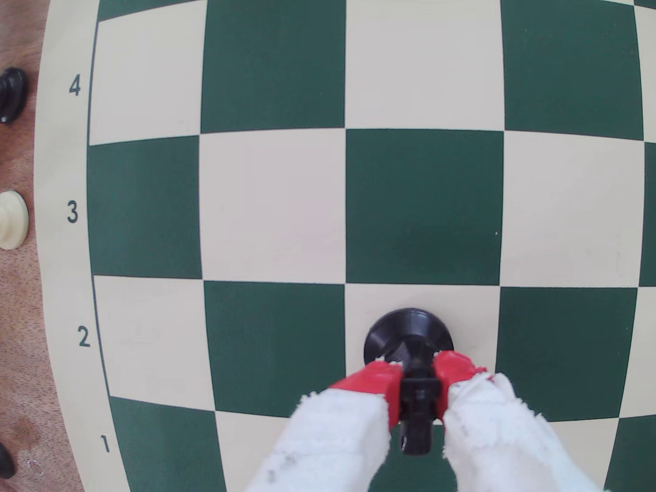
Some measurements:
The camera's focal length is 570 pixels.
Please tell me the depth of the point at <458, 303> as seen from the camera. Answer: About 13.2 centimeters
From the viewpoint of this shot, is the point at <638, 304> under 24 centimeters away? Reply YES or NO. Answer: YES
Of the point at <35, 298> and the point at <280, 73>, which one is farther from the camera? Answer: The point at <35, 298>
